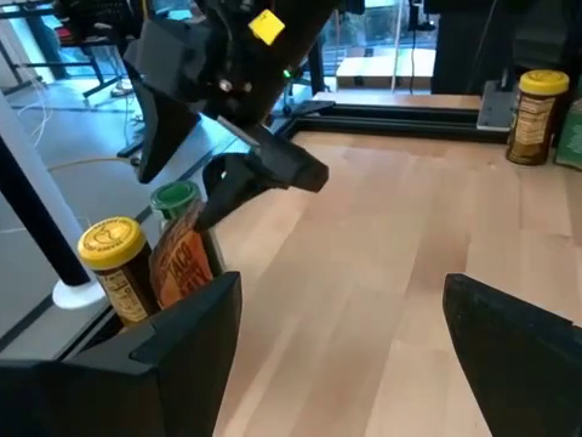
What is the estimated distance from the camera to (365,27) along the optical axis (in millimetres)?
3170

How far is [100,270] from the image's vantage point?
30.0cm

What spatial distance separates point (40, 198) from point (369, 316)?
1429 millimetres

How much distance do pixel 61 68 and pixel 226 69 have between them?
15.161 ft

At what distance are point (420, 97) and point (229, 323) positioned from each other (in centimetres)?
71.3

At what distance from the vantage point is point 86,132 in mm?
3288

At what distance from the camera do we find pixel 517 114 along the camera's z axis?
18.89 inches

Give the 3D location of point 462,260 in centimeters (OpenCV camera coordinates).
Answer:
(17.0, 4.1, 38.3)

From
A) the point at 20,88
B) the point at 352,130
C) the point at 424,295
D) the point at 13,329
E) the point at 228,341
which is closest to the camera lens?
the point at 228,341

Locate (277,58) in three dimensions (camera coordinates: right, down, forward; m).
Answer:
(-0.009, -0.108, 0.267)

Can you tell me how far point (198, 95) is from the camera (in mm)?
244

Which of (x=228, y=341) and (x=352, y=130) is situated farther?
(x=352, y=130)

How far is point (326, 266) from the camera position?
40.2cm

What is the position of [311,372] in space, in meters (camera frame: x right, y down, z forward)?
(0.016, 0.122, 0.310)

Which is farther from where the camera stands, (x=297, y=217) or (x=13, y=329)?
(x=13, y=329)

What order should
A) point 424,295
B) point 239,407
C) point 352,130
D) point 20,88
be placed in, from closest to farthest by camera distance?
point 239,407 < point 424,295 < point 352,130 < point 20,88

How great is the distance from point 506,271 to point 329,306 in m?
0.170

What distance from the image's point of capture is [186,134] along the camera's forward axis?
336 millimetres

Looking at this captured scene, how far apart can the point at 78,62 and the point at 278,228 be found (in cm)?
419.8

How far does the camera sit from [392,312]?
1.134 feet

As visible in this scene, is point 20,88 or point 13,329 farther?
point 20,88

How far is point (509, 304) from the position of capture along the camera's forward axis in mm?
82

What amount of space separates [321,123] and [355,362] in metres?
0.439
